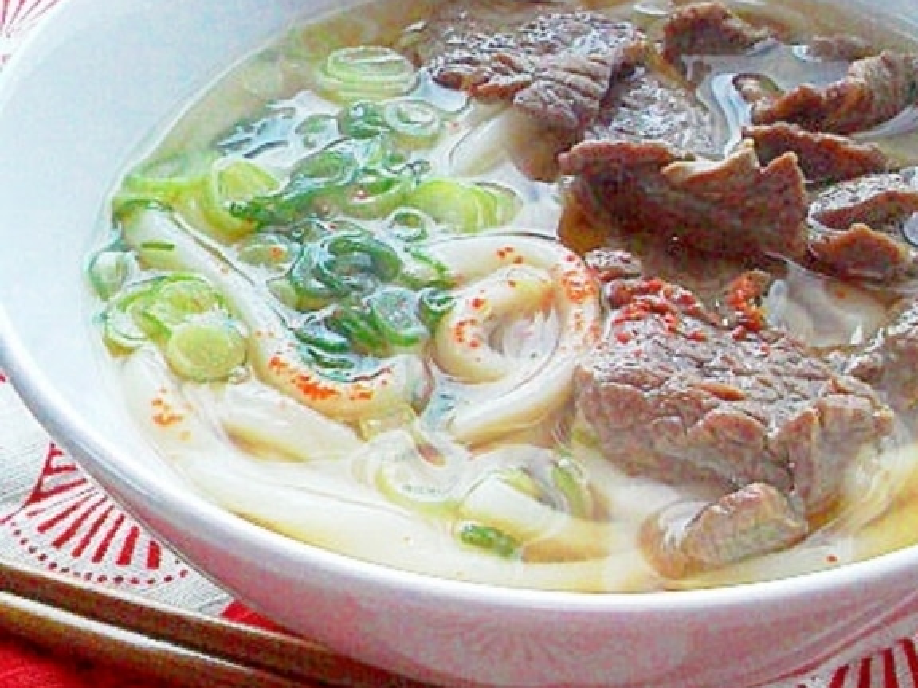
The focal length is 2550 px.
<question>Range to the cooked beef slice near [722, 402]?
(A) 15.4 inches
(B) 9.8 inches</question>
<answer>A</answer>
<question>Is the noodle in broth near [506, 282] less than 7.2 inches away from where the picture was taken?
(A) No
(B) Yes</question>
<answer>A</answer>
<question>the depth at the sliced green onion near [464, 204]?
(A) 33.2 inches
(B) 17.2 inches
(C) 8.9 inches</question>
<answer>B</answer>
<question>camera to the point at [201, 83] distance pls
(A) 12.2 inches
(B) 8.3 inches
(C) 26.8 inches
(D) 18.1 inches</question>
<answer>D</answer>
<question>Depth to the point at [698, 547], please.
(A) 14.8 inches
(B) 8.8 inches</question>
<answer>A</answer>
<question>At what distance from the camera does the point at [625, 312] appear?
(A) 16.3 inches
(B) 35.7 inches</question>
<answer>A</answer>
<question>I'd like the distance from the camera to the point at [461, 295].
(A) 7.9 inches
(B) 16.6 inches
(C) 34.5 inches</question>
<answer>B</answer>
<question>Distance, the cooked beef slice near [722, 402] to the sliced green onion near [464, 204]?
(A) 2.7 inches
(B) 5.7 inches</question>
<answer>A</answer>
